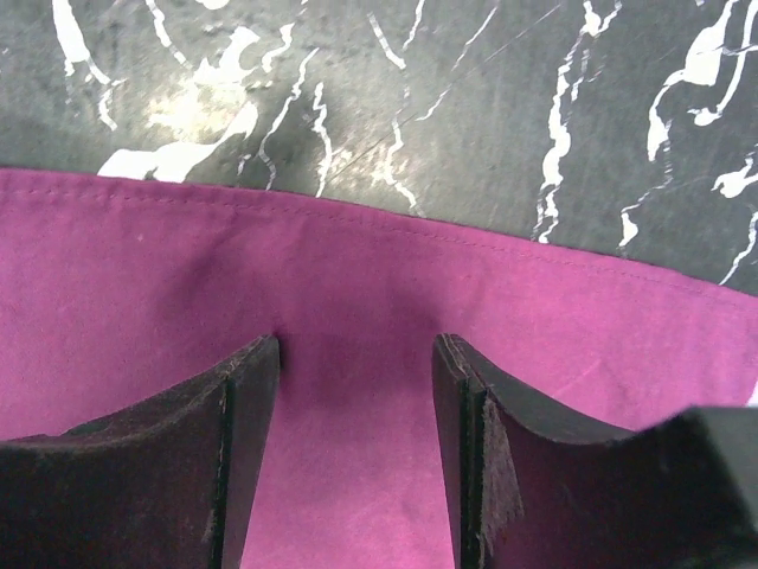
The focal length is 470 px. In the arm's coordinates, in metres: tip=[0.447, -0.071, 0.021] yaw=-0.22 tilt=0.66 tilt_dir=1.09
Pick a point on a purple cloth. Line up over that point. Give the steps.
Purple cloth: pixel (135, 283)
Spot straight below the gripper: (350, 334)
Gap right in the image ≈ -0.065 m
Gap up in the image ≈ 0.020 m
Image right, in the arm's axes = (cos(yaw), sin(yaw)) = (cos(-0.22), sin(-0.22)) = (0.976, -0.218)
Image up, in the arm's axes = (-sin(yaw), cos(yaw)) = (0.218, 0.976)
Move = gap right × image right + gap up × image up = -0.065 × (0.976, -0.218) + 0.020 × (0.218, 0.976) = (-0.059, 0.034) m
Target = tip + move = (0.447, -0.071) + (-0.059, 0.034) = (0.388, -0.037) m
Distance to move = √((-0.059)² + 0.034²) = 0.068 m
Already lined up (within 0.02 m)? 0.068 ≥ 0.02, so no
